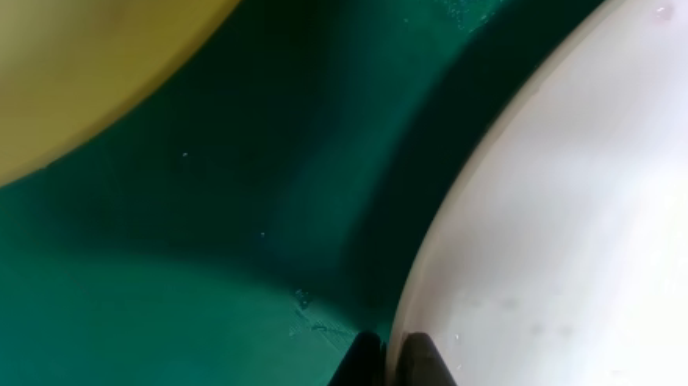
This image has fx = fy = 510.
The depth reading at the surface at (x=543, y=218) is 0.091 m.
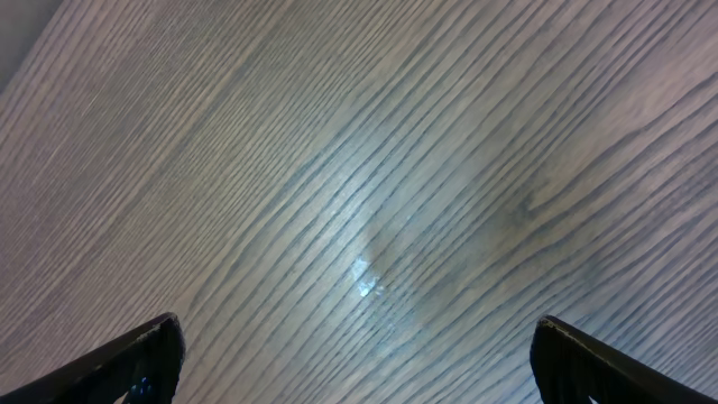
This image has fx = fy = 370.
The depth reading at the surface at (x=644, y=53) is 0.201 m.
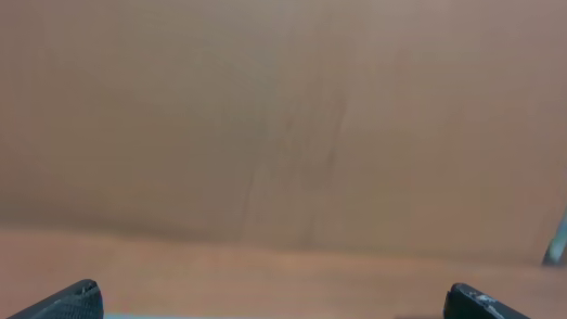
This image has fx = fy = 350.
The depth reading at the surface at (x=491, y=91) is 0.717 m.
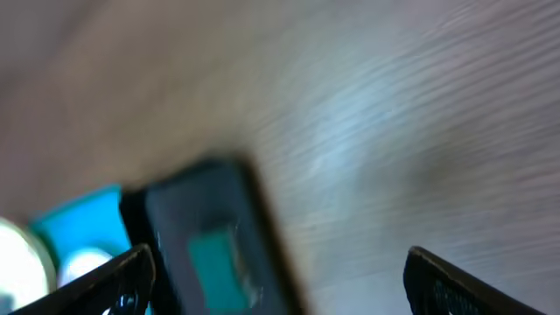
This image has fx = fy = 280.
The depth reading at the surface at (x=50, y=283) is 0.483 m.
